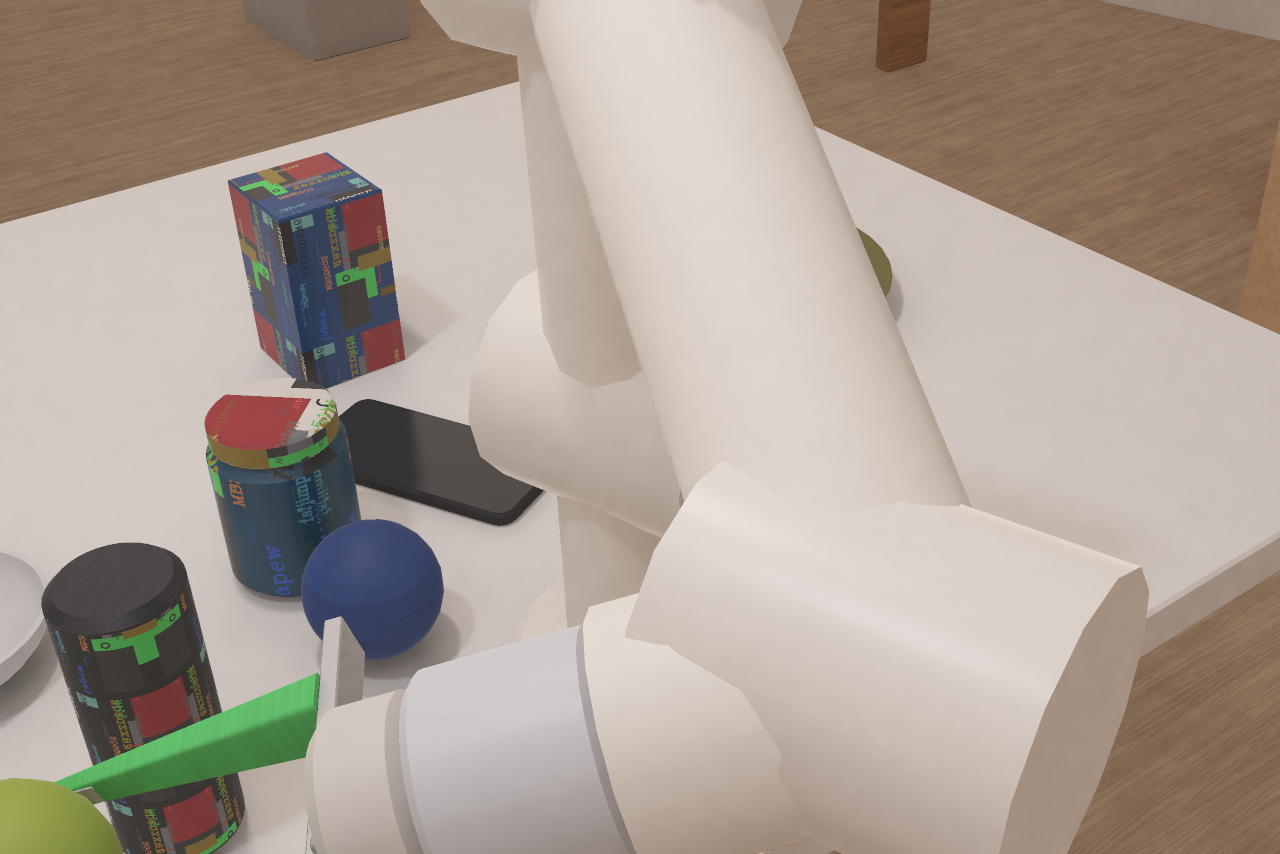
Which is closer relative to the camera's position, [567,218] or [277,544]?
[567,218]

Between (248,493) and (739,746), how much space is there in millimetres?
425

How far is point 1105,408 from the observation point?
88.5cm

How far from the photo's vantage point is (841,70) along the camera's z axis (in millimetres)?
3617

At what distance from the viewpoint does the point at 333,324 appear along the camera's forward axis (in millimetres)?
914

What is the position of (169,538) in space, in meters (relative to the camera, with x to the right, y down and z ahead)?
(-0.253, 0.060, 0.809)

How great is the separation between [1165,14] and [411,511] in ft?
11.688

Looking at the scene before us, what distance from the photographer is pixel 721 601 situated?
1.188ft

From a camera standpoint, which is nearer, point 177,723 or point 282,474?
point 177,723

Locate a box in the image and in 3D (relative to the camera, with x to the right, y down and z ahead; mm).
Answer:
(319, 269), at (-190, -93, 891)

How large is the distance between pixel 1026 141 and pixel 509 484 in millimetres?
2643

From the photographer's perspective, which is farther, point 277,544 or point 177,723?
point 277,544

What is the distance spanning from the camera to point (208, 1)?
4232 millimetres

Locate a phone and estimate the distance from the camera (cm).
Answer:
(430,463), 84.6 cm

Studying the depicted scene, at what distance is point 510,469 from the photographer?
612 mm

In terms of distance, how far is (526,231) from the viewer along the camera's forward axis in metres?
1.107

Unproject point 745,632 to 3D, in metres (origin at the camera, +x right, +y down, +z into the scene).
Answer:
(0.025, 0.049, 0.358)

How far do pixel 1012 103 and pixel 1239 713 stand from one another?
1.945m

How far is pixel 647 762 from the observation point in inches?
14.13
